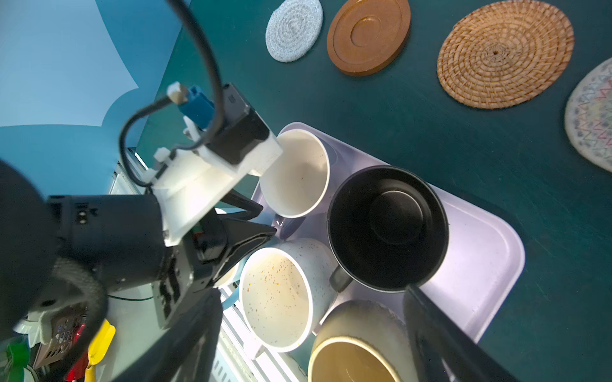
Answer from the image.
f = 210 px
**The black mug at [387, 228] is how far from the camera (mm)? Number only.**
250

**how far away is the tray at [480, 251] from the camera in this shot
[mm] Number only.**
215

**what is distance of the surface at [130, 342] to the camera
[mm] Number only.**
463

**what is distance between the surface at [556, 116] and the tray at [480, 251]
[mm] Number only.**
138

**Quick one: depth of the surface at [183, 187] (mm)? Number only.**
131

